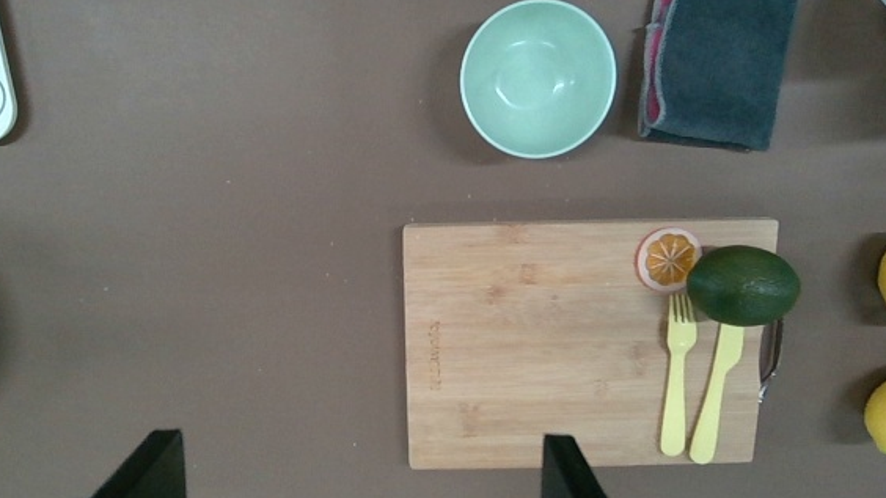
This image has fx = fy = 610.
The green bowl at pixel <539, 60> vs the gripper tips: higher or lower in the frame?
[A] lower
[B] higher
[B] higher
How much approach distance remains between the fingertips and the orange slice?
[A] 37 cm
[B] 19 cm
[A] 37 cm
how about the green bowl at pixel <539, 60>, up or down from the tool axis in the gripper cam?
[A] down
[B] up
[B] up
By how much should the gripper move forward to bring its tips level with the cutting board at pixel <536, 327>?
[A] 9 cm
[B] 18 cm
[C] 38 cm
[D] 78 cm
[C] 38 cm
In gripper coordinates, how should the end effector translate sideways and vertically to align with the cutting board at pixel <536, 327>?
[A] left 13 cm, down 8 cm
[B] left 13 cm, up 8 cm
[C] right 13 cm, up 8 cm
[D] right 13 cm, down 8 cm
[D] right 13 cm, down 8 cm
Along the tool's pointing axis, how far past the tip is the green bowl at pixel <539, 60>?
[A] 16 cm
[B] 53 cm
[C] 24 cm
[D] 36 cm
[D] 36 cm
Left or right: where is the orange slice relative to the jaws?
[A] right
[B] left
[A] right
